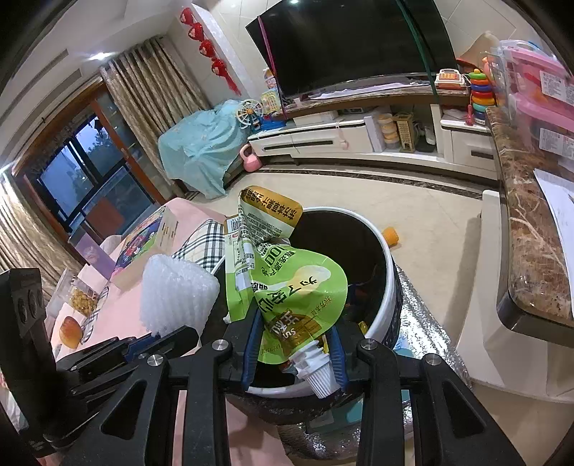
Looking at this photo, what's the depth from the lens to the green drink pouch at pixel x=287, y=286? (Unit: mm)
102 mm.

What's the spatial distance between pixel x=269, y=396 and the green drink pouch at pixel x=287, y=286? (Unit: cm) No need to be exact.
9 cm.

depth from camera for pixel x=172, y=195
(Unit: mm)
2529 mm.

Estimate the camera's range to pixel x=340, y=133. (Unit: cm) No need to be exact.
113 cm.

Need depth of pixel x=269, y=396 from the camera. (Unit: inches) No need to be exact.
5 in.

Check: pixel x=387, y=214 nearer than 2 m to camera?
Yes.

